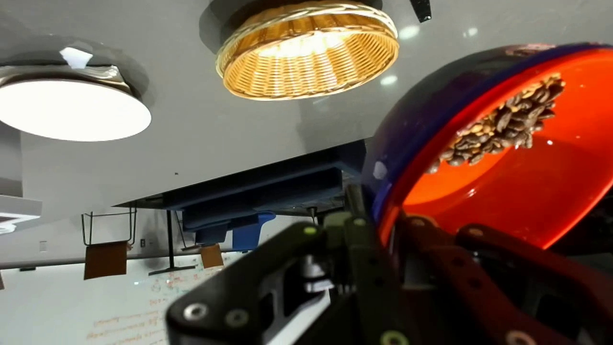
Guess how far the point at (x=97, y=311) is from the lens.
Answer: 3.424 m.
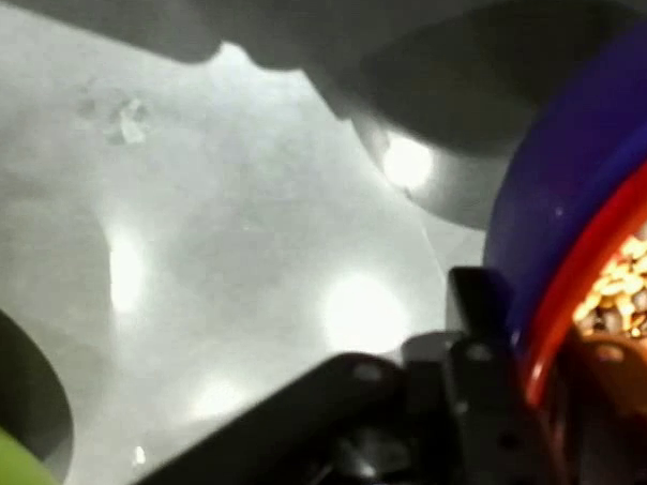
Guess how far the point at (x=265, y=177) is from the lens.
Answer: 0.228 m.
